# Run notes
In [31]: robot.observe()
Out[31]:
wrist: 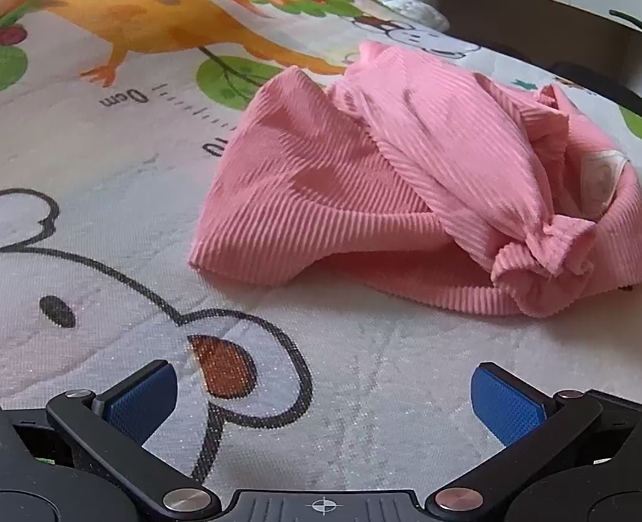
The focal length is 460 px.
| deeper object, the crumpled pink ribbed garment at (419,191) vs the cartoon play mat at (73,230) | the crumpled pink ribbed garment |
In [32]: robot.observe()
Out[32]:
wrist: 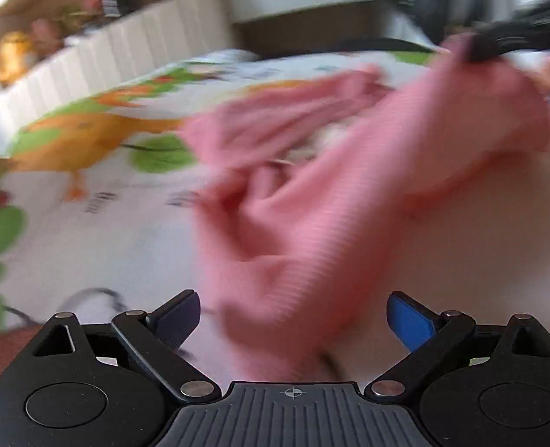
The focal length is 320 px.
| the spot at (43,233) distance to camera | 26.3 cm |
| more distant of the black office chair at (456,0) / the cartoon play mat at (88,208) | the black office chair |
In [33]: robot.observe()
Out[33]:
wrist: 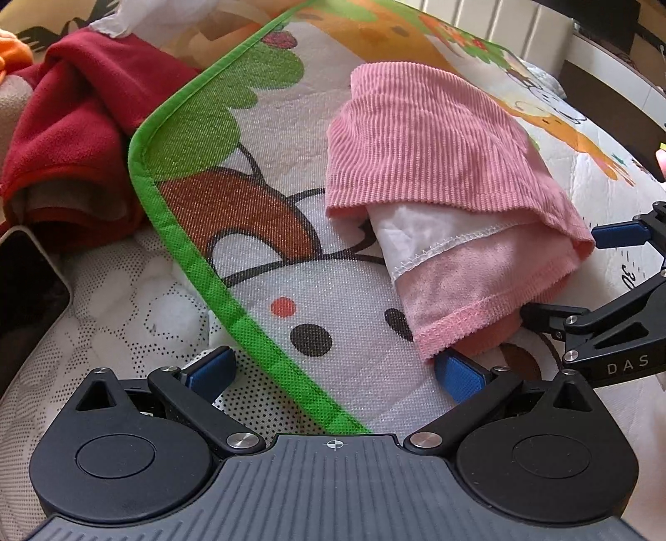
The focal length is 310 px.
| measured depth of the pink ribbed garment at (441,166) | 15.0 cm |
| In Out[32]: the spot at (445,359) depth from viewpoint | 6.9 cm |
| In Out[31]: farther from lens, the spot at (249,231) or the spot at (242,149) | the spot at (242,149) |
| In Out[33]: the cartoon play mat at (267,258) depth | 14.7 cm |
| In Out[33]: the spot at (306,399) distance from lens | 11.8 cm |
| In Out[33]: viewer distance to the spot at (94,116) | 14.7 cm |
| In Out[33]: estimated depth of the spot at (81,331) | 14.7 cm |
